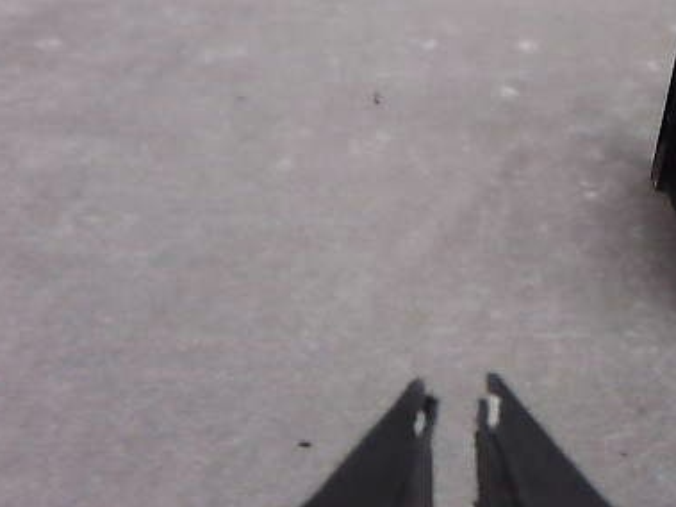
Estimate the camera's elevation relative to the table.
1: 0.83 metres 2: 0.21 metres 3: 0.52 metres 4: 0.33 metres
2
